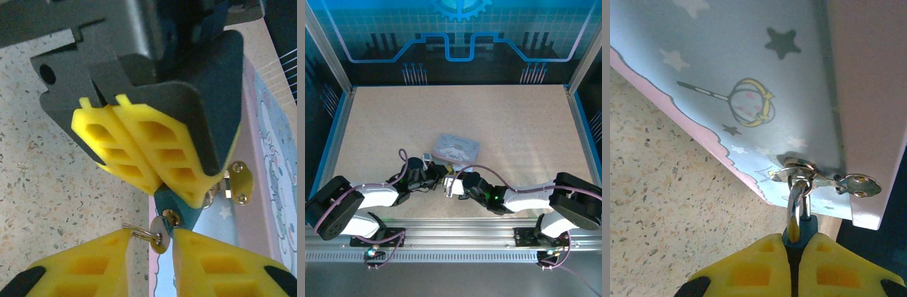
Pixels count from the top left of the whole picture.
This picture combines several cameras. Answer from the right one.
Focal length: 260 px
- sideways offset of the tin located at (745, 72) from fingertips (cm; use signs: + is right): -1.1
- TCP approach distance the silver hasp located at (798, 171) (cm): 1.6
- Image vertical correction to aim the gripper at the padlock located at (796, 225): up
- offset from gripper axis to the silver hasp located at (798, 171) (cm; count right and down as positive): [0.1, -2.4]
